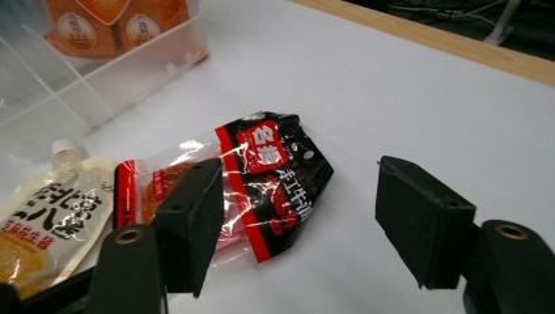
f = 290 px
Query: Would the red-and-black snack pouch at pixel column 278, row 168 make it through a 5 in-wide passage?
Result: Yes.
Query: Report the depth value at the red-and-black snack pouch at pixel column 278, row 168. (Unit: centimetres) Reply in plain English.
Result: Looking through the camera, the red-and-black snack pouch at pixel column 278, row 168 is about 20.4 cm away.
